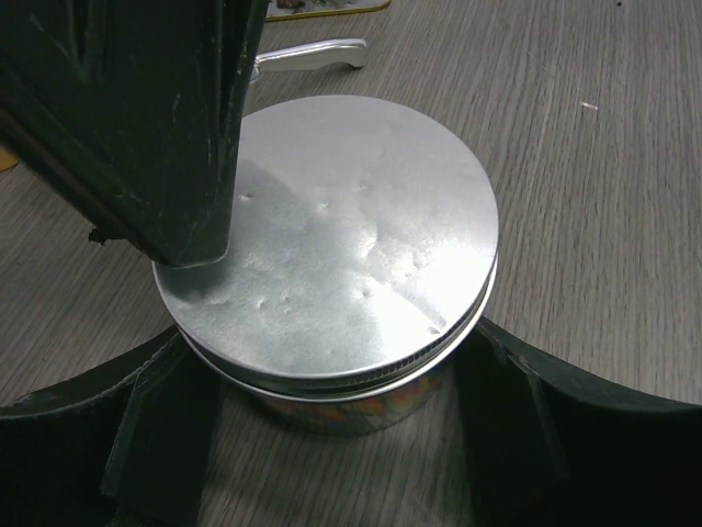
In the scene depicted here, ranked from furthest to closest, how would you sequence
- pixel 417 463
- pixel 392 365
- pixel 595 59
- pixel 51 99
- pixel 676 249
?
pixel 595 59 > pixel 676 249 > pixel 417 463 > pixel 392 365 > pixel 51 99

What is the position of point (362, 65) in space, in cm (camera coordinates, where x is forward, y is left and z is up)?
(23.0, -0.6, 10.7)

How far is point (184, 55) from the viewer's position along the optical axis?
63 mm

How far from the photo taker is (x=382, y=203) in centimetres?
9.9

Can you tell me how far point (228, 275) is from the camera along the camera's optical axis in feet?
0.30

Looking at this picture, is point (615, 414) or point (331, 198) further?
point (331, 198)

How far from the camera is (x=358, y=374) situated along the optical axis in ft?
0.26

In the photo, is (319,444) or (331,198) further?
(319,444)

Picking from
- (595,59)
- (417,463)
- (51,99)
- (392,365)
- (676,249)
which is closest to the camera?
(51,99)

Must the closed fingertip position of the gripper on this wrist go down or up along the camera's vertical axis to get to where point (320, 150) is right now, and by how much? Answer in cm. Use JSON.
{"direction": "up", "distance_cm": 4.7}

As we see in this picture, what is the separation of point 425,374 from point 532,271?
3.60 inches

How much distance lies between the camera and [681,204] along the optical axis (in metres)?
0.18

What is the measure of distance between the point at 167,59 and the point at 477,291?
67mm

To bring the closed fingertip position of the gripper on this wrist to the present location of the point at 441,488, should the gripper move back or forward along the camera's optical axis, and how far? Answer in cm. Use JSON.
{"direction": "back", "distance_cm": 2.1}

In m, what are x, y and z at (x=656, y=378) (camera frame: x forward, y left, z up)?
(0.142, -0.102, -0.037)

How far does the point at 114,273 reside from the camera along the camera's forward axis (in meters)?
0.17

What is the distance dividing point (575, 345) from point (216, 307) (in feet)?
0.41

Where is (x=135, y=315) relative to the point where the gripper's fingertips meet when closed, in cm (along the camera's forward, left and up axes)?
(1.3, 7.9, -0.1)

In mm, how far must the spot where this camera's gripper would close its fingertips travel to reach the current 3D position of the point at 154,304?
74

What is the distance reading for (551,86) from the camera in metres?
0.22

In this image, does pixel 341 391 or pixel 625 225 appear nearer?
pixel 341 391

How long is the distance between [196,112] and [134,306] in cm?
11.9

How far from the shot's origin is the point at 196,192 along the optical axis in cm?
7.5

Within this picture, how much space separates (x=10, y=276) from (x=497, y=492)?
0.639 ft

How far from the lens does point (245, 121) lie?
0.12 metres

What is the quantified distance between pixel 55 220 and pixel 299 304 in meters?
0.16

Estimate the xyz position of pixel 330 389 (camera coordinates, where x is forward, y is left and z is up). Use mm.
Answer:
(85, 4, -24)
